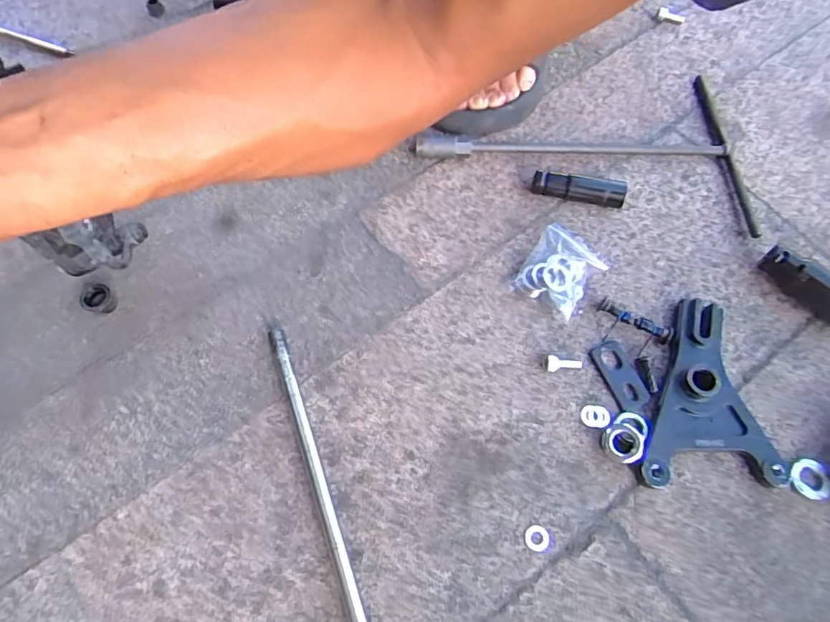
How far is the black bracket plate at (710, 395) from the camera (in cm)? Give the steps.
Opposite edges: (680, 300), (786, 484)
Actual span ≈ 15.8 cm
Span in the image = sqrt((786 - 680)^2 + (484 - 300)^2) = 212 px
Focal length ≈ 530 px
Depth = focal length * actual span / span in the image = 530 * 15.8 / 212 = 39.5 cm
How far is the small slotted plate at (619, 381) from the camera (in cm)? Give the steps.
Opposite edges: (600, 342), (643, 413)
Actual span ≈ 6.4 cm
Span in the image = sqrt((643 - 600)^2 + (413 - 342)^2) = 83 px
Depth = focal length * actual span / span in the image = 530 * 6.4 / 83 = 40.9 cm
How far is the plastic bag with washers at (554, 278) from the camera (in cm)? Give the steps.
Opposite edges: (570, 233), (529, 297)
Actual span ≈ 6.3 cm
Span in the image = sqrt((570 - 529)^2 + (297 - 233)^2) = 76 px
Depth = focal length * actual span / span in the image = 530 * 6.3 / 76 = 43.9 cm
